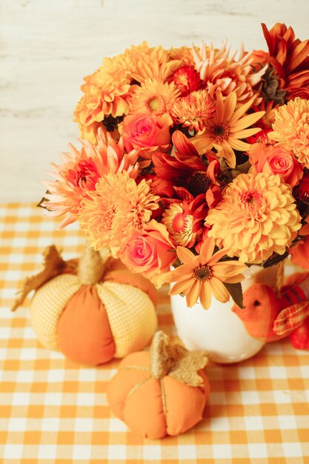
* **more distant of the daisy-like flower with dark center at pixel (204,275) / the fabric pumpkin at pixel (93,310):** the fabric pumpkin
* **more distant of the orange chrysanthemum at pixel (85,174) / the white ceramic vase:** the white ceramic vase
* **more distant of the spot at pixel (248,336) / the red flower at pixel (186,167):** the spot at pixel (248,336)
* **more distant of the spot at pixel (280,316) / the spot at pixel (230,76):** the spot at pixel (280,316)
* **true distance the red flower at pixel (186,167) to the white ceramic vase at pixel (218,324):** 27 cm
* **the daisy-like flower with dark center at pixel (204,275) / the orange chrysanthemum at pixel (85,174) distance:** 15 cm
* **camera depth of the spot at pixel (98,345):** 115 cm
